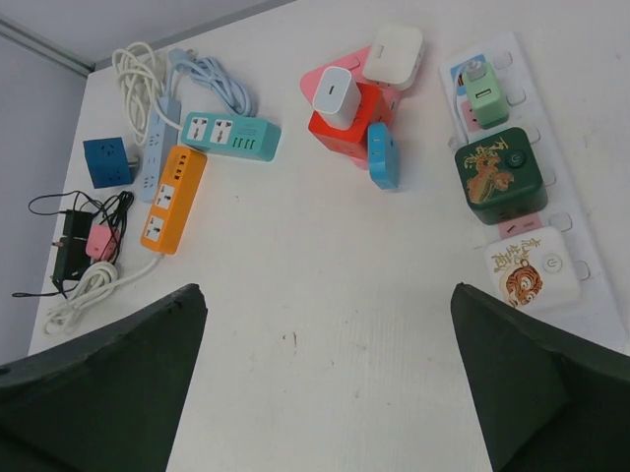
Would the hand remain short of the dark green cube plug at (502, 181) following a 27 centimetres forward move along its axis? No
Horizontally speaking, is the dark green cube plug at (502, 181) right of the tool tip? Yes
